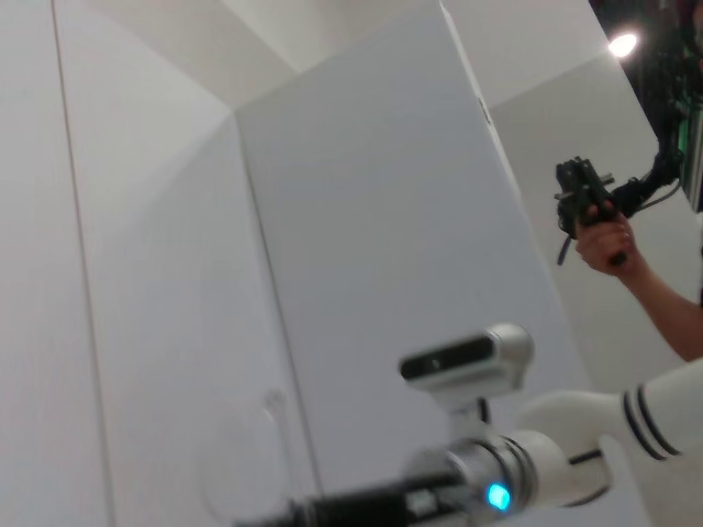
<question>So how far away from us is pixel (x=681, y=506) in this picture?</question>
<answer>Maybe 147 cm.</answer>
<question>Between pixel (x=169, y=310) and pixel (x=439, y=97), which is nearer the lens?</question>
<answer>The nearer one is pixel (x=169, y=310).</answer>
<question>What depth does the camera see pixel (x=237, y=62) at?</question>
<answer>It's roughly 133 cm from the lens.</answer>
